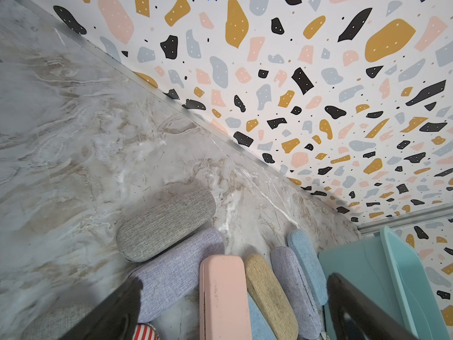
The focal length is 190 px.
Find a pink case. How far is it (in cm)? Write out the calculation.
Position in the image: (223, 294)
Edge pixels: (199, 297), (248, 297)
Apparent size = 248 - 199 = 49 px
Physical size ~ 7.2 cm
Depth = focal length * physical size / apparent size = 190 * 7.2 / 49 = 27.9 cm
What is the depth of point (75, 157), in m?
0.26
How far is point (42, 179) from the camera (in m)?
0.23
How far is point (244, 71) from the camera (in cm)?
37.0
